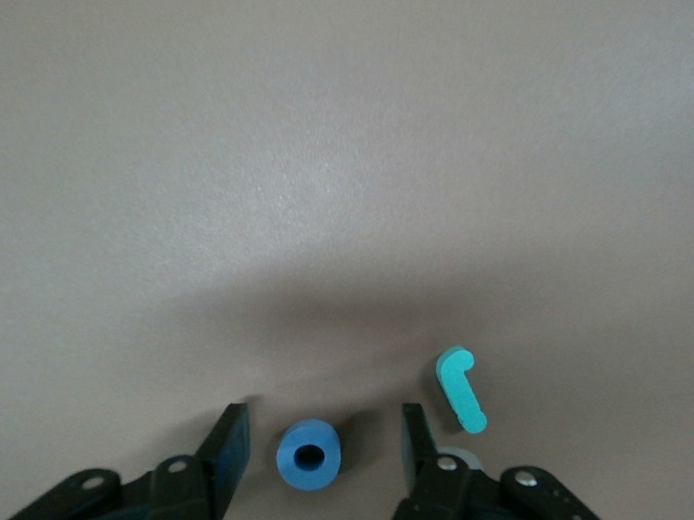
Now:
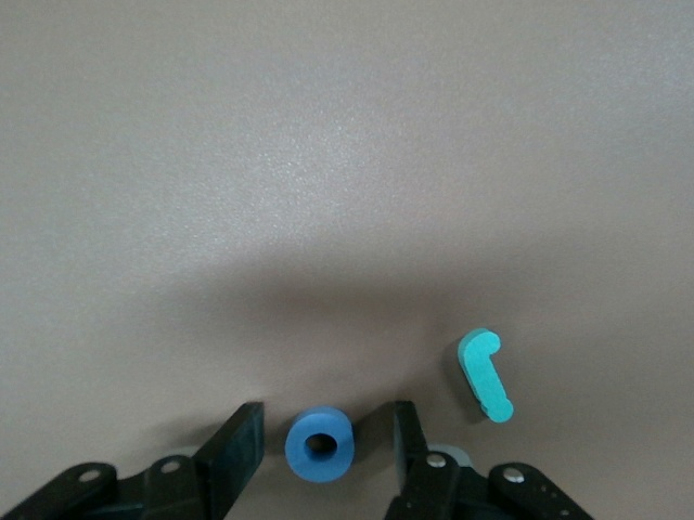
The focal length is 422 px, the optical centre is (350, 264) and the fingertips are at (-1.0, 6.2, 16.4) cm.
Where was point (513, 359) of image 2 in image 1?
[487, 375]
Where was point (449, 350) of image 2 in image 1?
[428, 366]
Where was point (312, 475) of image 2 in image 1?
[302, 483]
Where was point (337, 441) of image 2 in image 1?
[325, 452]
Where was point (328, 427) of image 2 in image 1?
[317, 438]
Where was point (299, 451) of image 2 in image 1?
[290, 461]
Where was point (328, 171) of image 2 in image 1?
[328, 181]
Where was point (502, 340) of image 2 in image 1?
[476, 358]
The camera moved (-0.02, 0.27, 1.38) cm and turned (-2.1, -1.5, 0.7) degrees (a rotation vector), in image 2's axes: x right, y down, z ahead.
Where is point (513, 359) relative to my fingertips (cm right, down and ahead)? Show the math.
Same point in image 1: (487, 375)
Lens distortion: small
With the camera's turn undone = (487, 375) rotated by (2.1, 1.5, -0.7) degrees = (499, 358)
Parallax in x = 499 − 513 = -14 px
Pixels from centre = 499 − 350 = 149 px
Depth = (focal length × move right − pixels from centre × move ahead) / parallax = (422 × (-0.02) − 149 × 1.38) / (-14) = (-8.44 − 205.62) / (-14) = -214.06 / (-14) = 15.3 cm
Right of the camera = (x − centre x) × depth / focal length = (513 − 350) × 15.3 / 422 = 5.9 cm
Down from the camera = (y − centre y) × depth / focal length = (359 − 264) × 15.3 / 422 = 3.4 cm
From the fingertips = (right, down, depth) − fingertips = (5.9, 3.4, 15.3) − (-1.0, 6.2, 16.4) = (6.9, -2.8, -1.1) cm
Between the fingers? no
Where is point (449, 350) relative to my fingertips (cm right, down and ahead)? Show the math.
Same point in image 1: (428, 366)
Lens distortion: small
With the camera's turn undone = (428, 366) rotated by (2.1, 1.5, -0.7) degrees = (440, 349)
Parallax in x = 440 − 449 = -9 px, too small to triangulate
Estimated depth ≈ 15.4 cm
Right of the camera = (x − centre x) × depth / focal length = (449 − 350) × 15.4 / 422 = 3.6 cm
Down from the camera = (y − centre y) × depth / focal length = (350 − 264) × 15.4 / 422 = 3.1 cm
From the fingertips = (right, down, depth) − fingertips = (3.6, 3.1, 15.4) − (-1.0, 6.2, 16.4) = (4.6, -3.1, -1.0) cm
Between the fingers? no
